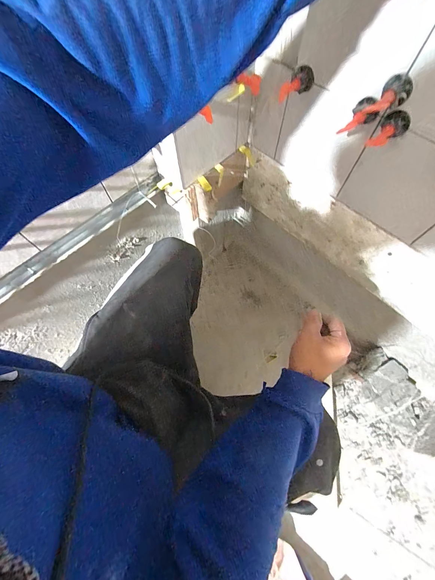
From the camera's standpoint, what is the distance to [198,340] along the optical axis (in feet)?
2.642

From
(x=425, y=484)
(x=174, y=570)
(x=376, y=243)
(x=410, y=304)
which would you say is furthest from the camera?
(x=425, y=484)

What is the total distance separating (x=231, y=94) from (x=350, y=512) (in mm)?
904

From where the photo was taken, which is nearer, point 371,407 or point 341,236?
point 341,236

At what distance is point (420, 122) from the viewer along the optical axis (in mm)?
318

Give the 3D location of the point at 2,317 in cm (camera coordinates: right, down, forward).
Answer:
(-42.5, 5.4, 49.5)

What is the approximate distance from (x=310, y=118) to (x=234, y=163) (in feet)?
0.606

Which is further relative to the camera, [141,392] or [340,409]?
[340,409]

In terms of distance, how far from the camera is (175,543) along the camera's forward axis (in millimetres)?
257

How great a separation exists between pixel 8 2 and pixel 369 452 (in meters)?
0.916

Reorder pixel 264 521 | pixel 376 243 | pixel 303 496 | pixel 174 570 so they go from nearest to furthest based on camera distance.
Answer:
1. pixel 174 570
2. pixel 264 521
3. pixel 303 496
4. pixel 376 243

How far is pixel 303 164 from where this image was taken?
0.487 meters

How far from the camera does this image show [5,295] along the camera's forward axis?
1.540 ft

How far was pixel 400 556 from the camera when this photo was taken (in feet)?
1.834

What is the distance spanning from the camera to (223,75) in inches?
8.47

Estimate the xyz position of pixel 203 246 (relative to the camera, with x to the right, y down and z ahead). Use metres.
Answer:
(-0.045, -0.140, 0.796)

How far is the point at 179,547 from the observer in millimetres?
255

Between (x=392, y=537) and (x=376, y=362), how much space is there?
1.264 feet

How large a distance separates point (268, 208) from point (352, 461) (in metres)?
0.678

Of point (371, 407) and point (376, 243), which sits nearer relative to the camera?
point (376, 243)

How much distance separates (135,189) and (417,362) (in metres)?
0.794

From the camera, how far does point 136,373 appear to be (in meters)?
0.451

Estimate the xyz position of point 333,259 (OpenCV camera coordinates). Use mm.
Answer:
(272, -71, 586)
